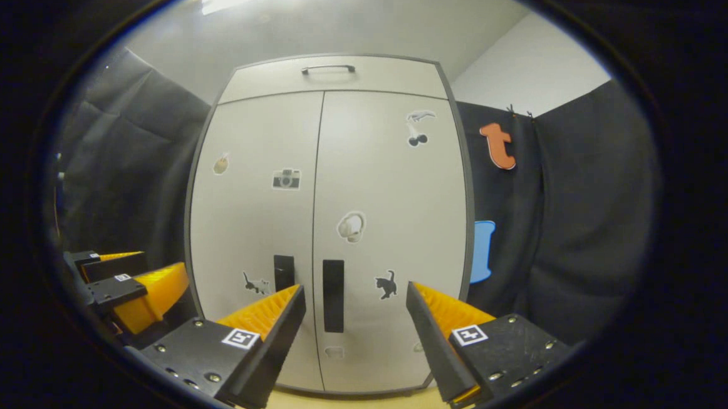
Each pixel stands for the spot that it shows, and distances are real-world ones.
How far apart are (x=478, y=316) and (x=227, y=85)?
0.589m

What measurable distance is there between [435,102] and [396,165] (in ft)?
0.584

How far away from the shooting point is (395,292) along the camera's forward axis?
27.2cm

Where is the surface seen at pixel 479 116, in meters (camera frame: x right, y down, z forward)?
(0.581, -0.491, 0.788)

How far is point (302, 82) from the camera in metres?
0.317

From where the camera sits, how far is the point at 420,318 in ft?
0.377

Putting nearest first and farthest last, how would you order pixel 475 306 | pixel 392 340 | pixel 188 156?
pixel 392 340 → pixel 188 156 → pixel 475 306

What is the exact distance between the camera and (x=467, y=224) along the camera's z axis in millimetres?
287

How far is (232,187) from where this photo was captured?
0.284 metres

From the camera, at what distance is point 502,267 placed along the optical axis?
69.4 centimetres

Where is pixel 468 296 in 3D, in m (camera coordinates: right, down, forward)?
(0.460, 0.452, 0.699)

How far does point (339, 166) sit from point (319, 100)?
0.503 ft

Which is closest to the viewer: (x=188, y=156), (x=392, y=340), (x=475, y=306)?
(x=392, y=340)

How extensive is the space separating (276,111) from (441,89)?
0.329m

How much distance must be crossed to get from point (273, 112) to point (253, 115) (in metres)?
0.044

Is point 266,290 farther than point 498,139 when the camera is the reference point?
No

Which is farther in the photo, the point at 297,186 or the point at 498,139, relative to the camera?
the point at 498,139

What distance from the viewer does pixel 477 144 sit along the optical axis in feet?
2.528

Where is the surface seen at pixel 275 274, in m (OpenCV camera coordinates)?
(-0.133, 0.122, 0.266)

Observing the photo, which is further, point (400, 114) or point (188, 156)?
point (188, 156)

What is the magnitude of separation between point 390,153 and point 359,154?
0.047m

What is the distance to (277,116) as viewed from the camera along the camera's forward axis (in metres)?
0.303

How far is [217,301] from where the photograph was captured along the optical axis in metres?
0.256
